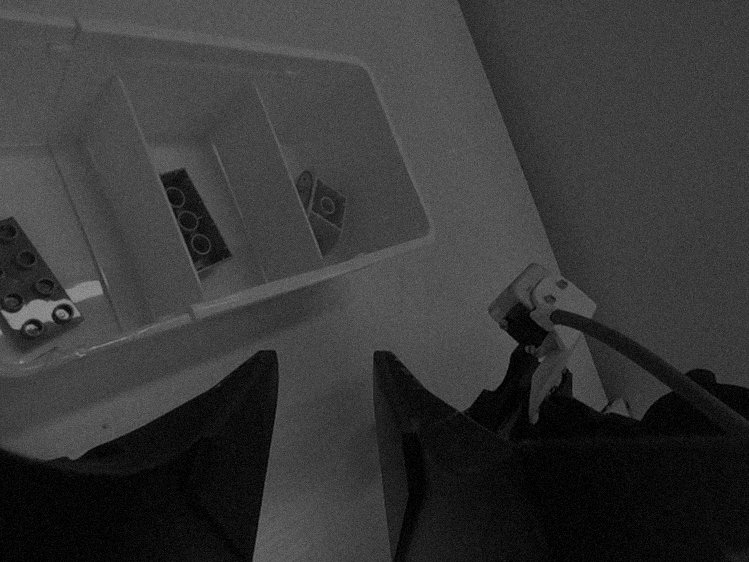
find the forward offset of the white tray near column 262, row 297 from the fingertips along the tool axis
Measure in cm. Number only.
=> 7.2
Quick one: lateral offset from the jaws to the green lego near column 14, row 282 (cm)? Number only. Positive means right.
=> -16.1
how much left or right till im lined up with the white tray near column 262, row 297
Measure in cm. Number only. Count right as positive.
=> -3.7
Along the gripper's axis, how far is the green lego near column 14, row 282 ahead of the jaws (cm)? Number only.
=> 8.0
